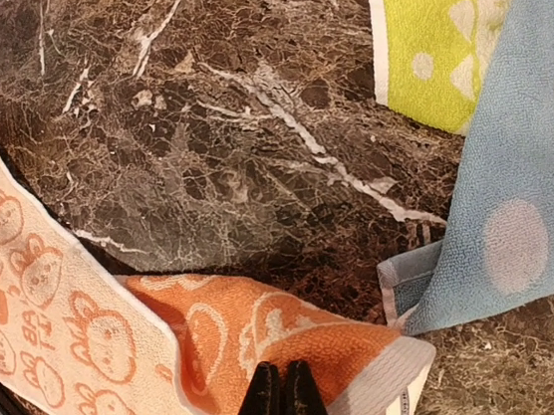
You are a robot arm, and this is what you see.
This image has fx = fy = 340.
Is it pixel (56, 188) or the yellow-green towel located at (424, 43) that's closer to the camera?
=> The yellow-green towel located at (424, 43), by the look of it.
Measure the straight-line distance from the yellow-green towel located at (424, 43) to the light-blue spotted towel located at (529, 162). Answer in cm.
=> It's about 7.9 cm.
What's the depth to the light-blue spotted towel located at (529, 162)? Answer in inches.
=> It's roughly 5.4 in from the lens.
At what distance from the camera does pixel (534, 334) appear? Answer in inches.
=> Maybe 5.8 in.
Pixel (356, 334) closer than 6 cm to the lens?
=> No.
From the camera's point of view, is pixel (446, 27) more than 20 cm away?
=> No.
